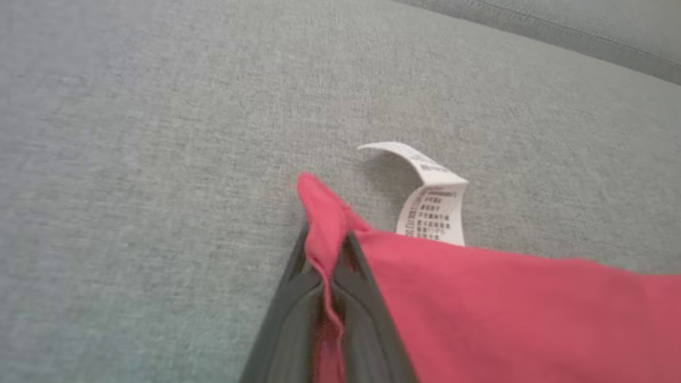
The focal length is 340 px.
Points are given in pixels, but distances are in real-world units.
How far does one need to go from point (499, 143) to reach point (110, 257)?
6.15 inches

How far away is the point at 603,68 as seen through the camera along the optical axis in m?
0.247

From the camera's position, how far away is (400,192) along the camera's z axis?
0.126 meters

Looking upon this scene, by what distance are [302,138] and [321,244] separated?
0.179ft

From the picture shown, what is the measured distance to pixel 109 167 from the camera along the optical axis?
0.350ft

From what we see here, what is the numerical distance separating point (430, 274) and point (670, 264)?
0.111 metres

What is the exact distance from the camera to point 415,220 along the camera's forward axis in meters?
0.120

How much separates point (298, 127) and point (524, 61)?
0.166 meters

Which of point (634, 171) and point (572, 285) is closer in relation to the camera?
point (572, 285)

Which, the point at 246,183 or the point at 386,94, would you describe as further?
the point at 386,94

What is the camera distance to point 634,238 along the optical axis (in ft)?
0.461

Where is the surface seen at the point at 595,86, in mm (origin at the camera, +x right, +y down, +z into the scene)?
(164, -68, 222)

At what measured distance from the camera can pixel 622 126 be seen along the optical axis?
0.194 meters

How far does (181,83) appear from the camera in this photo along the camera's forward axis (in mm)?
136

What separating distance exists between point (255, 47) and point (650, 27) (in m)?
0.527

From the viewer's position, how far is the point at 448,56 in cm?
19.8

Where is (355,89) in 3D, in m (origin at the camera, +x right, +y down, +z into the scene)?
(0.007, -0.046, 0.156)

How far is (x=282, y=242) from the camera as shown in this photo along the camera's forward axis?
105 millimetres

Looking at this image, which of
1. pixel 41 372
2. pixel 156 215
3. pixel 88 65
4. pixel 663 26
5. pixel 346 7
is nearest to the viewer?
pixel 41 372

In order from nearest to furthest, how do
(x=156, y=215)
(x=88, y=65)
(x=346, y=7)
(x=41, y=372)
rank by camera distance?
(x=41, y=372), (x=156, y=215), (x=88, y=65), (x=346, y=7)

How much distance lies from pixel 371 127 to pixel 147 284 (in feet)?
0.327

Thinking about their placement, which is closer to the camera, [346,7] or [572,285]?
[572,285]

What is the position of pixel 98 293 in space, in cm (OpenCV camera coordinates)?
(-6.5, 2.7, 8.5)
